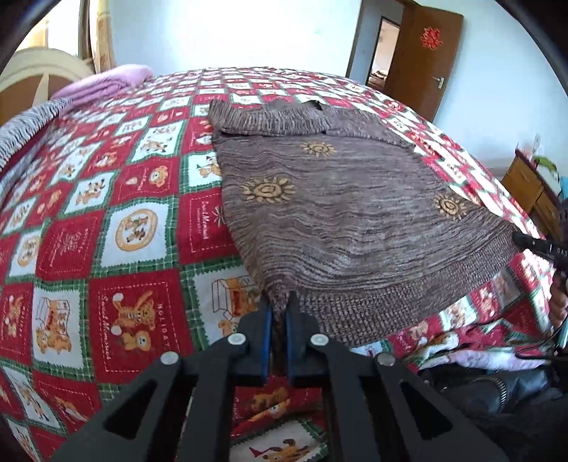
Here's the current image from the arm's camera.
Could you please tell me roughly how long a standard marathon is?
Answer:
About 42.2 kilometres
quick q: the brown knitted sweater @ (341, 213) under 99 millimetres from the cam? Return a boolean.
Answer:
false
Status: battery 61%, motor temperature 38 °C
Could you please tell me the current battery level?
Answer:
The battery level is 61%.
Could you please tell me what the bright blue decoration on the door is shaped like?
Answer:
The decoration on the door is red rather than blue, and it looks like a snowflake or flower.
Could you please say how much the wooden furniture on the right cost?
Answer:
Sorry, I can't tell from a photo.
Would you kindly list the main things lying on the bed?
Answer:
A patchwork quilt, a dark striped garment, folded pinkish fabric
